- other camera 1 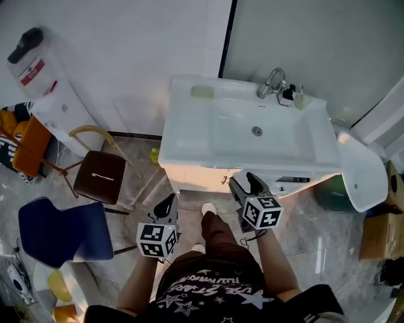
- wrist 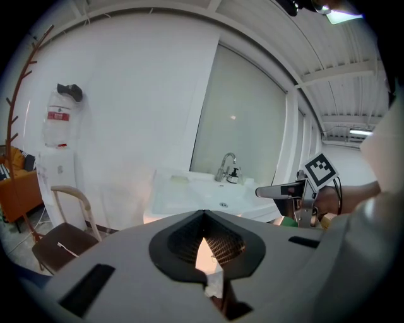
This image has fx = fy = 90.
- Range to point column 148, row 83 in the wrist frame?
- 0.554 m.
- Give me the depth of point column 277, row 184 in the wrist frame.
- 1.383 m.
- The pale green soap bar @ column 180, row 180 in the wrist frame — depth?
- 0.670 m.
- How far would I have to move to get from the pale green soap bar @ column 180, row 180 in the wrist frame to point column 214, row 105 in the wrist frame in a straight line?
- 0.822 m.
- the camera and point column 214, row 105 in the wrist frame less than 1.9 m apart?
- Yes.
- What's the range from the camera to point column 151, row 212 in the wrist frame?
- 0.261 m.
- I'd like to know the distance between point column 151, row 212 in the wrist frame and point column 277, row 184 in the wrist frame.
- 1.875 m.
